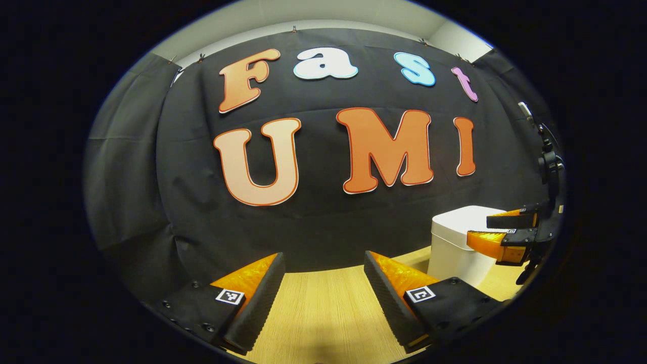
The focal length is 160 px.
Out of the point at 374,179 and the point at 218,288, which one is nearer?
the point at 218,288

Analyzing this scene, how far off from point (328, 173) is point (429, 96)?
558 millimetres

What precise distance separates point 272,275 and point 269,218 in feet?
1.427

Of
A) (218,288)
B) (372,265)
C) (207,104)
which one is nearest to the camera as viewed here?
(218,288)

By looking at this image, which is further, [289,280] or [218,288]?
[289,280]

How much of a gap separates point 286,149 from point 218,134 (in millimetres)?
272

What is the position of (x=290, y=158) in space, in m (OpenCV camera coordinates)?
(-0.098, -0.093, 0.480)

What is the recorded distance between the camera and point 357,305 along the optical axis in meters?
0.333

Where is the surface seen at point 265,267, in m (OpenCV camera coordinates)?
(-0.048, 0.077, 0.112)

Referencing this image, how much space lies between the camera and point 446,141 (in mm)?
492

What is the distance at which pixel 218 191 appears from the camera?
0.514 metres

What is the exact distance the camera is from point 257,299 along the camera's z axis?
6.7 cm

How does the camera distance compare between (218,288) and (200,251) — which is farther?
(200,251)

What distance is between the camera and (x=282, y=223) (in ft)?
1.695

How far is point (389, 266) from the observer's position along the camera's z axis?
10.8 cm

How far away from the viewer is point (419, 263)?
1.588ft

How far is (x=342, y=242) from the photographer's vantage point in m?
0.535

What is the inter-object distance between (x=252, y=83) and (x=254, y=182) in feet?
1.363

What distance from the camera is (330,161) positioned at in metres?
0.487

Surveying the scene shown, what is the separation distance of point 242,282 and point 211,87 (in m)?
0.763

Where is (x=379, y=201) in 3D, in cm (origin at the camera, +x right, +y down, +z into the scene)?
(19.0, 6.4, 52.0)

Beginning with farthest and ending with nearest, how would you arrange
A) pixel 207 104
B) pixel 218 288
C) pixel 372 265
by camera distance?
1. pixel 207 104
2. pixel 372 265
3. pixel 218 288

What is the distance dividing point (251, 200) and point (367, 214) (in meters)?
0.390
